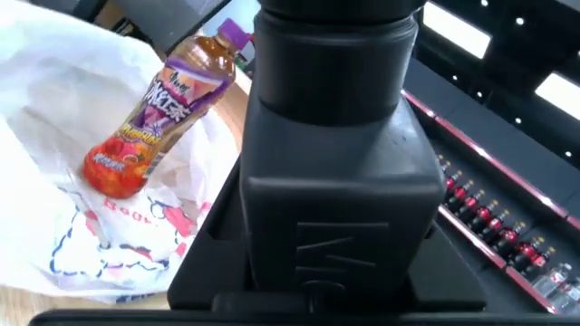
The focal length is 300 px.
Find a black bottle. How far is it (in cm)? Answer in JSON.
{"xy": [490, 231], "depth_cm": 215.5}
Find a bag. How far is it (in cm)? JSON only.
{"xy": [93, 247], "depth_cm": 20.7}
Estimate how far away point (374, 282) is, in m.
0.069
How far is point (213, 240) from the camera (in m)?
0.078
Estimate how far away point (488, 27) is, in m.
2.653
